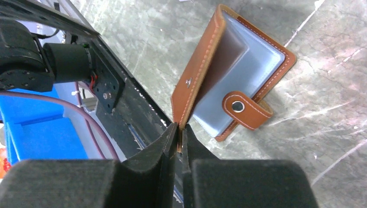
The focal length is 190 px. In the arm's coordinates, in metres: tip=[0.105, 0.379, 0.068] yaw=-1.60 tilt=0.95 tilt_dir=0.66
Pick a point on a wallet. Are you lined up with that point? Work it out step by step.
Wallet: pixel (242, 65)
Where the gripper would land if it went straight down: (206, 117)
Error right in the image ≈ 0.034 m
Error up in the image ≈ 0.048 m
Image right, in the arm's axes = (cos(yaw), sin(yaw)) = (cos(-1.60), sin(-1.60)) = (-0.029, -1.000)
Image up, in the arm's axes = (-sin(yaw), cos(yaw)) = (1.000, -0.029)
Move = error right · image right + error up · image up = 0.034 · (-0.029, -1.000) + 0.048 · (1.000, -0.029) = (0.047, -0.035) m
New position = tip + move = (0.105, 0.379) + (0.047, -0.035) = (0.152, 0.344) m
Distance to move = √(0.047² + (-0.035)²) = 0.059 m
Lined up (within 0.02 m)? 0.059 ≥ 0.02, so no
